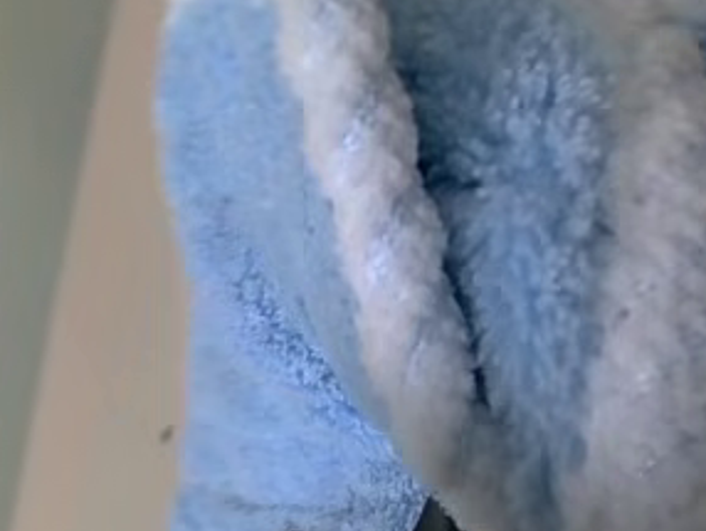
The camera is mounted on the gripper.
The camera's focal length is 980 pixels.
Which is more close to camera, the towel at (539, 240) or point (314, 356)? -> the towel at (539, 240)
Estimate the distance between the camera and point (601, 90). No need to be exact. -> about 6 centimetres
Give the depth of point (376, 228) relative to the camera. No need to be exact. -> about 6 centimetres
What's the z-distance of point (467, 161) from the camera? No need to be exact. -> about 7 centimetres
Point (608, 183) — depth? No need to be exact. -> about 6 centimetres
What's the distance to point (494, 381) from the camera position? No need to be exact. -> about 6 centimetres
Would you say point (559, 485) lies more than 2.4 centimetres from where the camera is? -> yes
